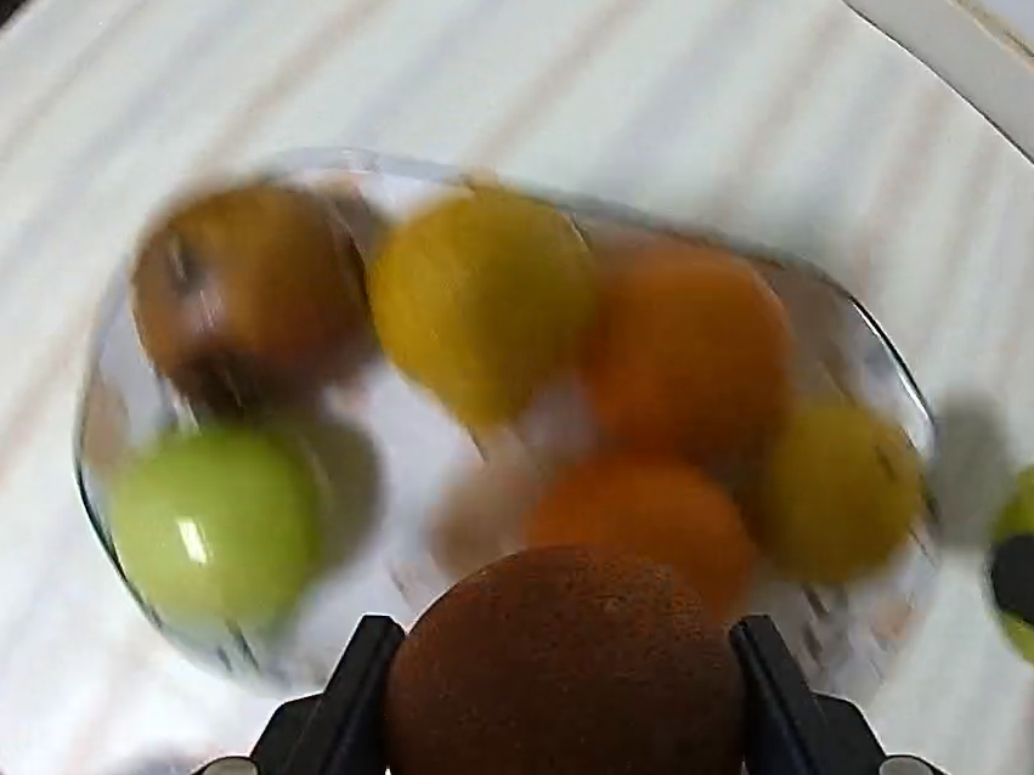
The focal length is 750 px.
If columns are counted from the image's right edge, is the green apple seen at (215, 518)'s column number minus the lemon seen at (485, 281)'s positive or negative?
Positive.
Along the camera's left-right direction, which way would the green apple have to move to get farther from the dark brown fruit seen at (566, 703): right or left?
Left.
